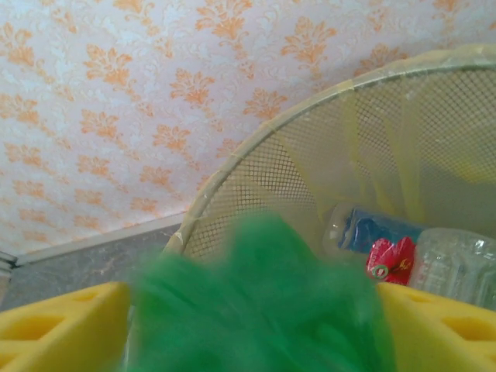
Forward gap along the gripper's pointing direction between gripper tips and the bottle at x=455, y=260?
85 millimeters in the pointing direction.
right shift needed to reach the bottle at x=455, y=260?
yes
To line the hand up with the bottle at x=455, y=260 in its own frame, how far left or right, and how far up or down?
Shift 132 millimeters right and 58 millimeters down.
